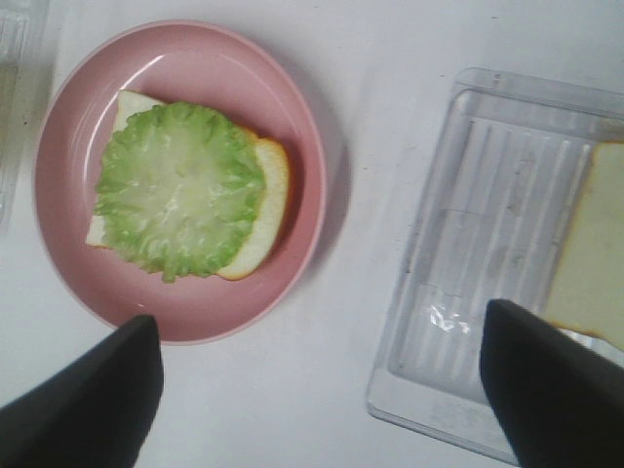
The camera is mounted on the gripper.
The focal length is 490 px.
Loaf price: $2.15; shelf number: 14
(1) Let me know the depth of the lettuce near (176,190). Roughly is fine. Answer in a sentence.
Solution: I'd say 318mm.
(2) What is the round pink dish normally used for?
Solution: Holding or serving food.
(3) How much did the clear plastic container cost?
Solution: I can't tell from the photo.
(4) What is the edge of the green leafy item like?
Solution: Its edge is frilly and uneven, with many small ruffles.
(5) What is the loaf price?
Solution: $2.15
